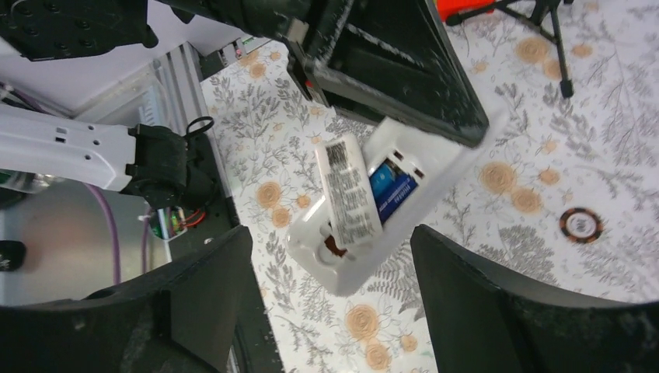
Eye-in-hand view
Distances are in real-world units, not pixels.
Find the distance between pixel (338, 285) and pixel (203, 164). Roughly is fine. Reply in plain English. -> roughly 0.42 meters
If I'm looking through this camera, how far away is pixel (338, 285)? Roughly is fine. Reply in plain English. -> 0.17 meters, roughly.
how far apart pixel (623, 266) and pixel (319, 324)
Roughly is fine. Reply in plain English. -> 0.34 meters
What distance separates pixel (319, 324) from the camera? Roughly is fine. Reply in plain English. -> Somewhere near 0.41 meters.
